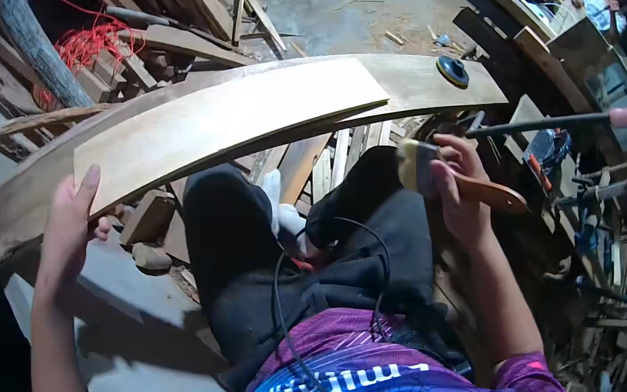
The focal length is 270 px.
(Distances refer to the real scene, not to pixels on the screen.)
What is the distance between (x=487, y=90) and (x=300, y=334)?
0.685m

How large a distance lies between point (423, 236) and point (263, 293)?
329mm

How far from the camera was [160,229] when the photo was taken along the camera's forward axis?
92.0 cm

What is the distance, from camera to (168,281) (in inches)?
33.55

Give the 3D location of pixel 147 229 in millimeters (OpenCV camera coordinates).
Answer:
(-580, 100, 812)

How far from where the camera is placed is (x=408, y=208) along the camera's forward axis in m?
0.516

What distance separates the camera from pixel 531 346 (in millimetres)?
258

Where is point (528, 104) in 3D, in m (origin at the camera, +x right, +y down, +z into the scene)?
(0.494, -0.233, 0.468)

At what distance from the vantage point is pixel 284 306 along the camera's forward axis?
41.5 centimetres

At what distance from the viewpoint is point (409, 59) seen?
19.40 inches

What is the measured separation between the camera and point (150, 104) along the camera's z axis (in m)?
0.340

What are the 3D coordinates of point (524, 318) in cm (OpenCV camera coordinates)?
(29.0, 16.7, 26.5)

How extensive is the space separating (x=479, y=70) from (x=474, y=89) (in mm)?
116

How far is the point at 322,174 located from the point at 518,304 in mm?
850

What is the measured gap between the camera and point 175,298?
79.2 cm

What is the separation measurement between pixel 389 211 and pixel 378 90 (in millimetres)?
223

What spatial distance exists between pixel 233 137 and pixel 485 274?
14.52 inches

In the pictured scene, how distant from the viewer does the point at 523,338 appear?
0.262 meters
